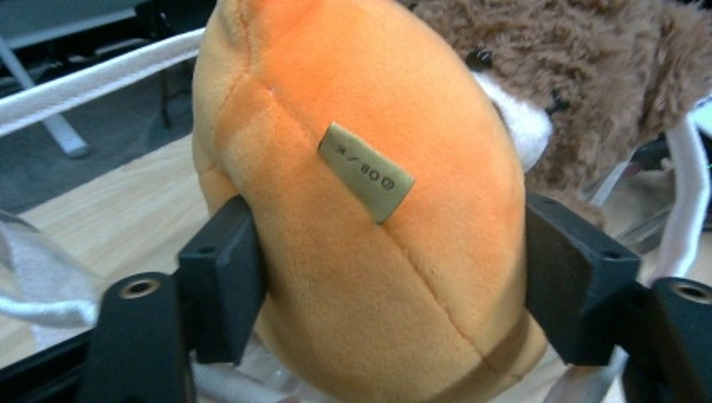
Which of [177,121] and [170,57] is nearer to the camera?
[170,57]

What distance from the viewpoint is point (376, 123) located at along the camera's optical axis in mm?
79

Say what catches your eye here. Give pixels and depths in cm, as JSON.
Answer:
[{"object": "brown teddy bear", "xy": [571, 76], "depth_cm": 14.7}, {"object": "orange plush toy", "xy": [378, 277], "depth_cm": 8.0}]

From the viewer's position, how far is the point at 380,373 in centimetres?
8.3

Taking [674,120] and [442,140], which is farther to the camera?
[674,120]

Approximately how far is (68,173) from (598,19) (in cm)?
153.9

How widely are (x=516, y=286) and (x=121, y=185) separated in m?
0.415

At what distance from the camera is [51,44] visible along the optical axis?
62.82 inches

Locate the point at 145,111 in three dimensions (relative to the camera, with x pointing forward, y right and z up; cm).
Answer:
(148.0, -86.2, 37.0)

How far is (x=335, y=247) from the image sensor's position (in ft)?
0.267

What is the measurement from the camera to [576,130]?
157 mm

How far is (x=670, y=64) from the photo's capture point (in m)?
0.157

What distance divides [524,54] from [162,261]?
0.320m

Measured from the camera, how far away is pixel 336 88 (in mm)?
79

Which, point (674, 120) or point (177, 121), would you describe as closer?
point (674, 120)

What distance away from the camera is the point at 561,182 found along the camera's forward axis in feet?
0.581

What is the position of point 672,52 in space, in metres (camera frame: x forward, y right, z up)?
(0.156, 0.136, 0.064)
